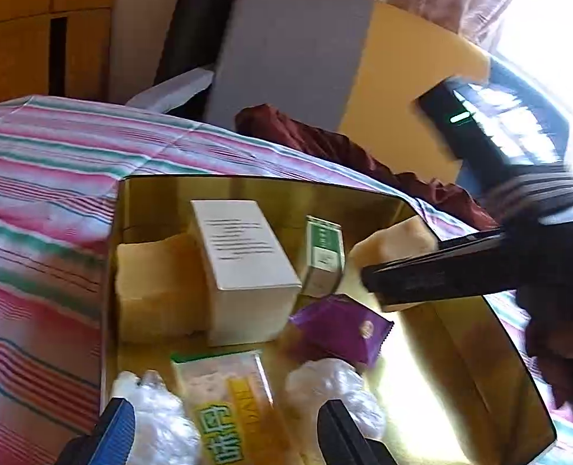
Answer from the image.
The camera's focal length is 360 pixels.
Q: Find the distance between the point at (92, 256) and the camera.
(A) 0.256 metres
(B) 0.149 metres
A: (A)
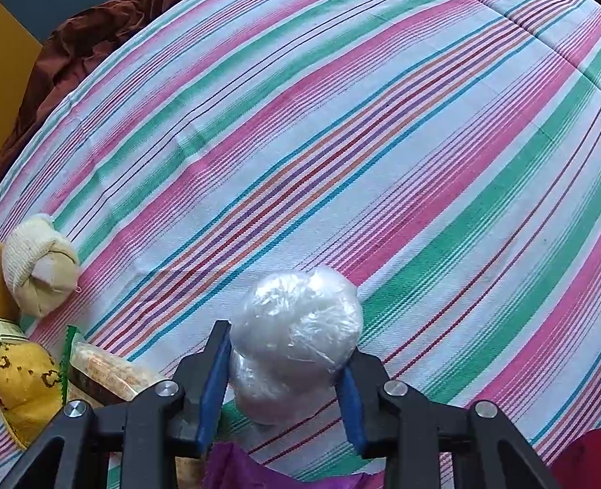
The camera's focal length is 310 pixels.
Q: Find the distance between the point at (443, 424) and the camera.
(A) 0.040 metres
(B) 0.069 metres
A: (B)
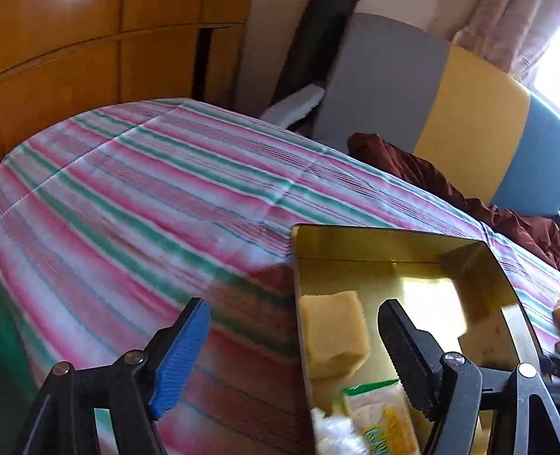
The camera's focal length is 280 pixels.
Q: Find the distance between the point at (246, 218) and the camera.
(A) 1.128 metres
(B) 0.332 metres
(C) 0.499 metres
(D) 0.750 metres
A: (B)
